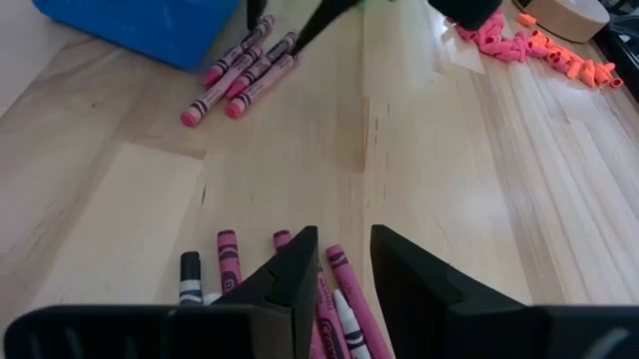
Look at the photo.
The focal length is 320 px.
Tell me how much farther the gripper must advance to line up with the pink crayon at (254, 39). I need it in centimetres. 15.3 centimetres
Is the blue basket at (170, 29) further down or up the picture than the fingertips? Up
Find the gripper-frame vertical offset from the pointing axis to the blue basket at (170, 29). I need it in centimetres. 7.2 centimetres up
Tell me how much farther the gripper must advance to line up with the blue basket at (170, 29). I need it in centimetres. 9.5 centimetres
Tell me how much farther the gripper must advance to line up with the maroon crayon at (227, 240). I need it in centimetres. 3.2 centimetres
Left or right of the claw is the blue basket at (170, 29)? Left
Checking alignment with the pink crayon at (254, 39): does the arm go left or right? Left
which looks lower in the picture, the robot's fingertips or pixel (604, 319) Pixel (604, 319)
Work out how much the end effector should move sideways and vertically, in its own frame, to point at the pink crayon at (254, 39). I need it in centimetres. 5.6 centimetres to the left, 7.0 centimetres up
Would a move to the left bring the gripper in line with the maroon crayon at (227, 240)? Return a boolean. True
